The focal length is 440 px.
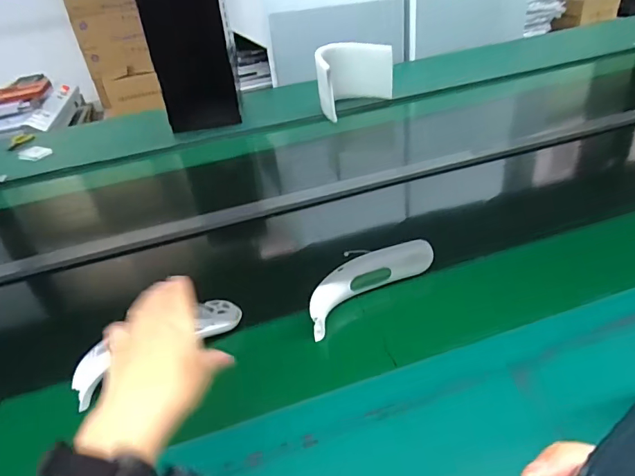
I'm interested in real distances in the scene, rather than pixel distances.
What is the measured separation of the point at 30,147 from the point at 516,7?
165.3cm

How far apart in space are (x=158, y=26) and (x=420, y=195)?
5.035 ft

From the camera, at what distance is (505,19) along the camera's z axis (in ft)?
5.25

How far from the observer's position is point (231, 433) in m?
0.42

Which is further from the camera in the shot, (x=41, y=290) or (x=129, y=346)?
(x=41, y=290)

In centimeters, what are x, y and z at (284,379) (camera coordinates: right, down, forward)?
(-4.2, 17.9, 55.1)

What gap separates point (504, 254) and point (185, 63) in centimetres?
87.2

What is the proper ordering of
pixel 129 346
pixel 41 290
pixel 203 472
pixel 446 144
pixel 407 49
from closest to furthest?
pixel 129 346 → pixel 203 472 → pixel 41 290 → pixel 407 49 → pixel 446 144

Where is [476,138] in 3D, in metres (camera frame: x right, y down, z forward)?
(0.687, -0.432, 1.884)

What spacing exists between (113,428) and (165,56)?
39.70 inches

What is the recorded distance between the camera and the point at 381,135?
117.4cm

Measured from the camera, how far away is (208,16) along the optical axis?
103.0cm

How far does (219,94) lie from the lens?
1.13m

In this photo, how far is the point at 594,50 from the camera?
1644 mm

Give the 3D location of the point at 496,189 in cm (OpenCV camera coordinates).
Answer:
(84.9, -23.2, 207.5)

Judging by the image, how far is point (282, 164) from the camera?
179.6 cm

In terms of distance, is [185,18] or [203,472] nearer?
[203,472]

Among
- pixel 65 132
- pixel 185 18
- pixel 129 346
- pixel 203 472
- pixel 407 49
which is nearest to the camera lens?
pixel 129 346

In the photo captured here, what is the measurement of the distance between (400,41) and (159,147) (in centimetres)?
88.6

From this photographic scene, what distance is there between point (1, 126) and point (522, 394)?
5.919 feet

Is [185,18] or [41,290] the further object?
[41,290]

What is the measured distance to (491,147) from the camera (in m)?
1.88

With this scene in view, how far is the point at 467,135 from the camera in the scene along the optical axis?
189.3 centimetres
